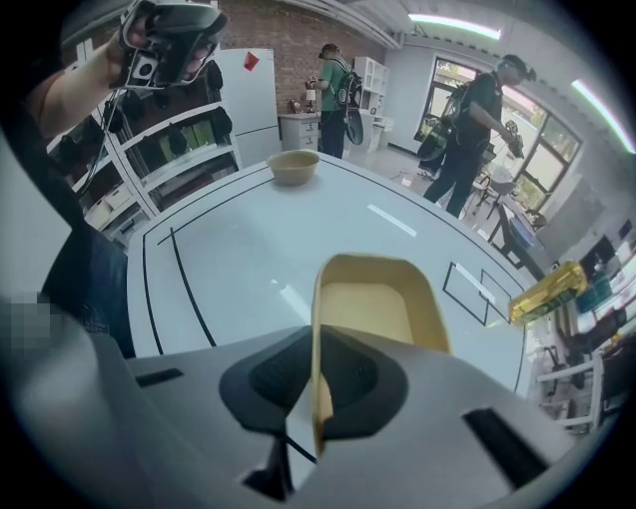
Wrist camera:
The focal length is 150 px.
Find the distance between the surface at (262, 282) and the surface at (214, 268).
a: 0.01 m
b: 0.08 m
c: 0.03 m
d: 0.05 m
b
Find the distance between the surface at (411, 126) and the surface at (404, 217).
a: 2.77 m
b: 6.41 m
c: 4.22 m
c
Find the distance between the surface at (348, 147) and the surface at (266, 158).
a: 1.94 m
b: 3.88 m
a
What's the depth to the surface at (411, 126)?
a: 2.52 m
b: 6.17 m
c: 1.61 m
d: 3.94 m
a
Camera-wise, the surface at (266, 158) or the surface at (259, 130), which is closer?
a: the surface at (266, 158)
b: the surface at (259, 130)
b
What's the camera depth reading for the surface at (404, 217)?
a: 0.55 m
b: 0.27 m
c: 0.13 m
b
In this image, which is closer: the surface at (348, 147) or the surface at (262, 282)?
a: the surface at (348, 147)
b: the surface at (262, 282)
b
